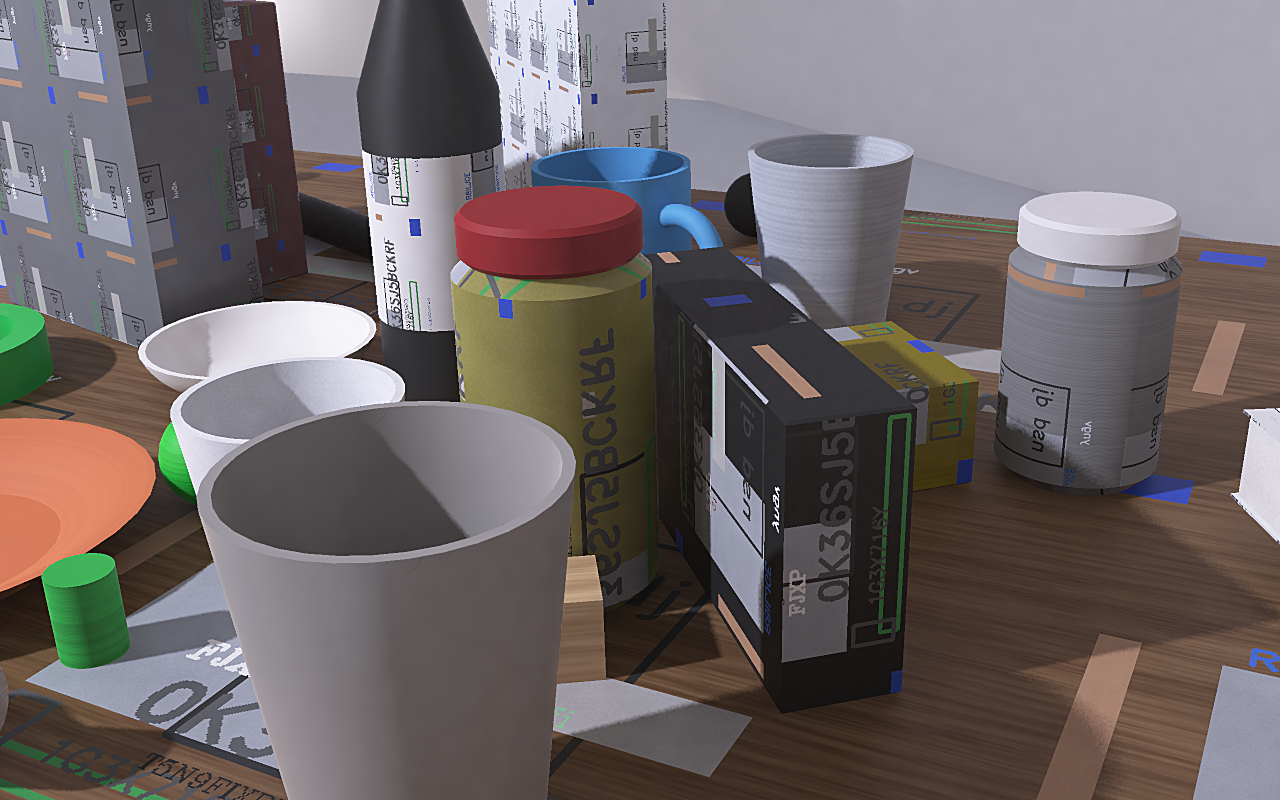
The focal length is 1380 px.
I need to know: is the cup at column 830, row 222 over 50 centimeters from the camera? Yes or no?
Yes.

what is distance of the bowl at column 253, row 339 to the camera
Approx. 68.0 centimeters.

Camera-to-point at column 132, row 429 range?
Approx. 60.3 centimeters.

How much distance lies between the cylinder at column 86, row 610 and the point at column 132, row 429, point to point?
Approx. 19.6 centimeters.

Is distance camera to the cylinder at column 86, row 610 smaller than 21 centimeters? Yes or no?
No.

